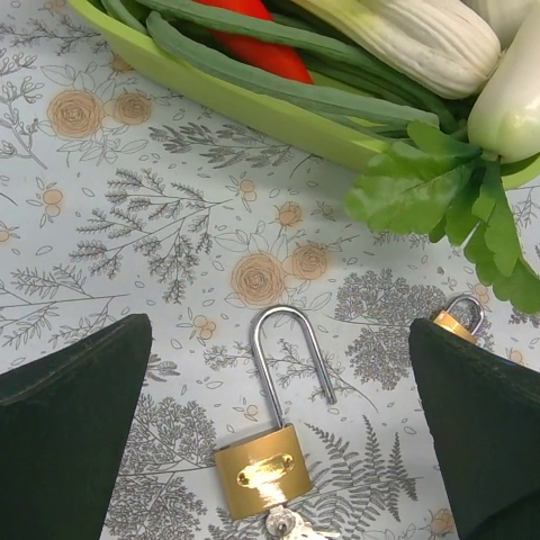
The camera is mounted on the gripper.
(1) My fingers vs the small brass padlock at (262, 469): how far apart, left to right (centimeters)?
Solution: Roughly 1.2 centimeters left for the small brass padlock at (262, 469).
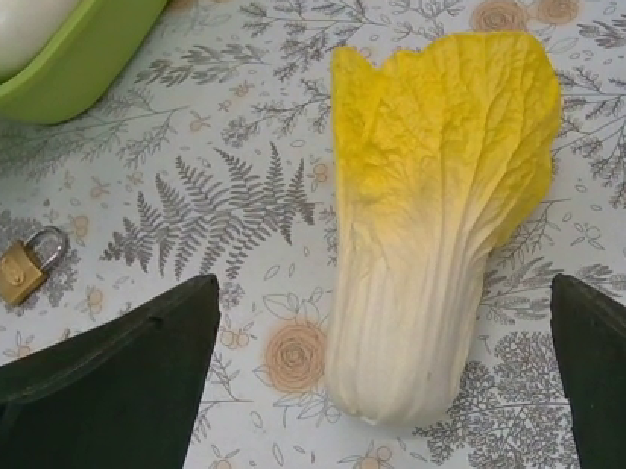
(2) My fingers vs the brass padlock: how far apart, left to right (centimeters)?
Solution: Roughly 25.7 centimeters left for the brass padlock.
